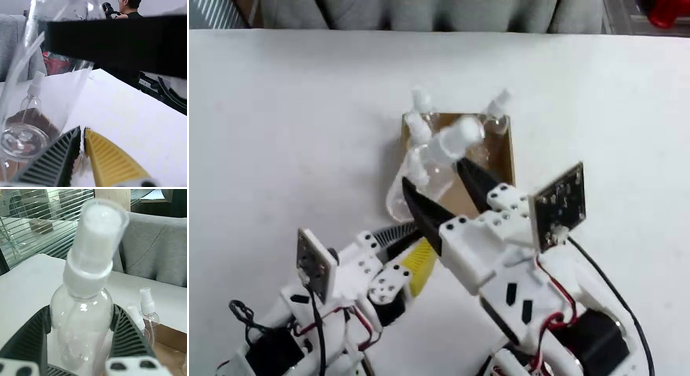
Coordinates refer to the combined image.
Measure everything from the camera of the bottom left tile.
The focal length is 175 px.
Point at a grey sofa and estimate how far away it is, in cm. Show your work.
Location: (165, 247)
Edge pixels: (160, 281), (167, 217)
Span in the image = sqrt((167 - 160)**2 + (281 - 217)**2) = 64 px
True span ~ 17.4 cm
Depth = focal length * true span / span in the image = 175 * 17.4 / 64 = 47.6 cm
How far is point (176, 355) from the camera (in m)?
0.338
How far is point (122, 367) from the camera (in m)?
0.074
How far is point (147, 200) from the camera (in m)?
1.344
